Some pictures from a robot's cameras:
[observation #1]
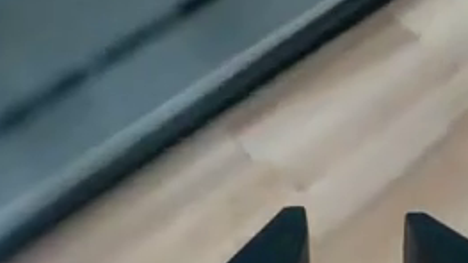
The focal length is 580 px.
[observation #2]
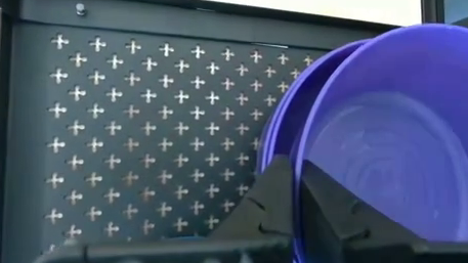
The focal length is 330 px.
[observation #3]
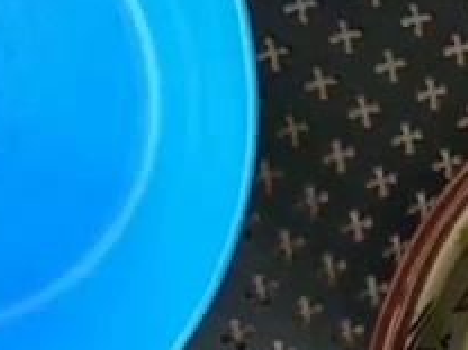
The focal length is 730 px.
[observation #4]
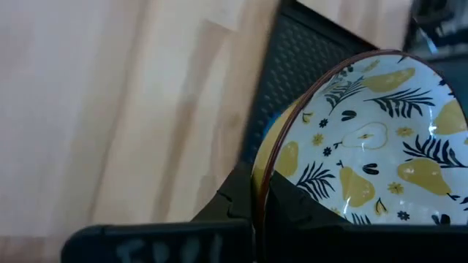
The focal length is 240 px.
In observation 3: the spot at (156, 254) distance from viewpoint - 132 mm
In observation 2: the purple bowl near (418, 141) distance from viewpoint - 144 mm
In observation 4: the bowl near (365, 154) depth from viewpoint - 141 mm
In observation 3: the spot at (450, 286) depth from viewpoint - 95 mm
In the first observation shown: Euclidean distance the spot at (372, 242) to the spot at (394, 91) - 127 mm
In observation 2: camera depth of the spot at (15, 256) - 156 mm
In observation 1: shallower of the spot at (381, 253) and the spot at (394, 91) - The spot at (381, 253)
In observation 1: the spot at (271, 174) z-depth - 423 mm
